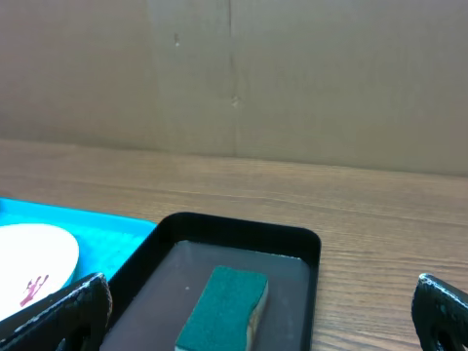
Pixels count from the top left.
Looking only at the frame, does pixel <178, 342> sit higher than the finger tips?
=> no
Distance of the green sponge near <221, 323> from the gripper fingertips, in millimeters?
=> approx. 186 mm
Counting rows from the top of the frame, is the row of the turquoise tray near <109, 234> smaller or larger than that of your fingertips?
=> smaller
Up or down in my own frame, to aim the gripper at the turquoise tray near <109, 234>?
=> down
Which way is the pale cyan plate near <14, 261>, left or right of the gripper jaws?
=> left
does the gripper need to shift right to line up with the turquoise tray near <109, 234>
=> no
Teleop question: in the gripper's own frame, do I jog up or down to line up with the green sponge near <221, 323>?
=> down
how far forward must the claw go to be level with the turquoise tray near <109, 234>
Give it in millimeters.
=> approx. 269 mm
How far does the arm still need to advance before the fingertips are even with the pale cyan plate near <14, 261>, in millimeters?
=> approx. 211 mm
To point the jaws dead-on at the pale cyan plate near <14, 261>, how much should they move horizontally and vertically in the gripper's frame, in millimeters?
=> left: 283 mm / down: 169 mm
